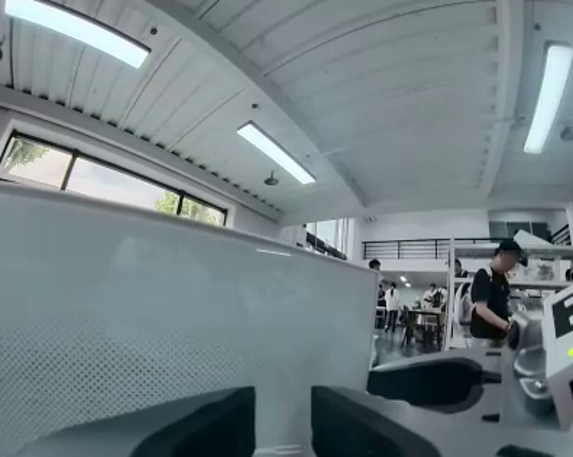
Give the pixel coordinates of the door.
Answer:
(106, 304)

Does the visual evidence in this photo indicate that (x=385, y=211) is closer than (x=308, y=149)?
No

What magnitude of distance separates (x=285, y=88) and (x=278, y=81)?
4.16 inches

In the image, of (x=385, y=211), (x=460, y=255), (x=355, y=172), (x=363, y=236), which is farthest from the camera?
(x=363, y=236)

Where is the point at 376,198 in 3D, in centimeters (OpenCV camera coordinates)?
(162.0, -57.5, 386.9)

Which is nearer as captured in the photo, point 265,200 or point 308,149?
point 308,149

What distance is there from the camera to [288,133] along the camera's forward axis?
8.775ft

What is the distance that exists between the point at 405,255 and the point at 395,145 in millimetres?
3055

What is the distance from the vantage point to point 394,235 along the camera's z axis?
497.6 centimetres

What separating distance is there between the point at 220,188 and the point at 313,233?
2.262m

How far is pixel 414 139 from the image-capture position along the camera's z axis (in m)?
2.426

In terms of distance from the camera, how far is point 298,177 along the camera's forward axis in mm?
2865

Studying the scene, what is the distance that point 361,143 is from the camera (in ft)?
8.543

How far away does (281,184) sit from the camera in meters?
3.920

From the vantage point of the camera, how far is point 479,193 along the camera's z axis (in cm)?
291.5

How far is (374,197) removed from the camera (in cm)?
390.2

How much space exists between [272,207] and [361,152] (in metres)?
2.439

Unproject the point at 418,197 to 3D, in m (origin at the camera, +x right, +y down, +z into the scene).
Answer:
(2.231, -0.607, 3.476)
